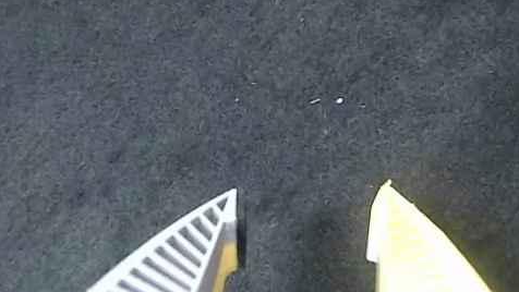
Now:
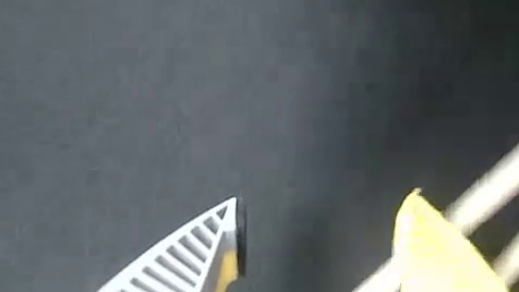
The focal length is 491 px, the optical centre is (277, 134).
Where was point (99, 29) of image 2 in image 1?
out of view
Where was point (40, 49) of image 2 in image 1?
out of view
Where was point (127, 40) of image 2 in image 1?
out of view
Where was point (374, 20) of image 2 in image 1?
out of view
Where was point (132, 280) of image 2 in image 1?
on the gripper
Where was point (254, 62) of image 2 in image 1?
out of view
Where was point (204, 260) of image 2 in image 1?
on the gripper
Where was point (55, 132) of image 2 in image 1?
out of view
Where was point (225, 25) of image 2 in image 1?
out of view
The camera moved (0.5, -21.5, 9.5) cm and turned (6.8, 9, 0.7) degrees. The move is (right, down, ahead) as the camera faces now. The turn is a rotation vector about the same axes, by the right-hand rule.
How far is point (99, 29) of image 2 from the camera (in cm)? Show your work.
In image 1: out of view, so can't triangulate
Depth ~ 17.3 cm
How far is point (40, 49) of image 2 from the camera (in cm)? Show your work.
In image 1: out of view, so can't triangulate
Depth ~ 16.9 cm
